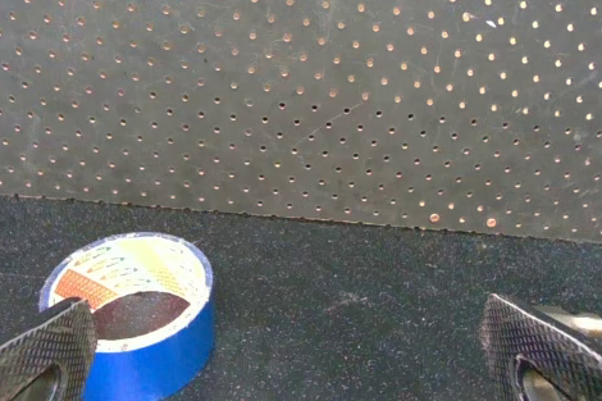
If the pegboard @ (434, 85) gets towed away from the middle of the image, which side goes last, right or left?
left
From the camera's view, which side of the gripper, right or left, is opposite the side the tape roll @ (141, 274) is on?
right
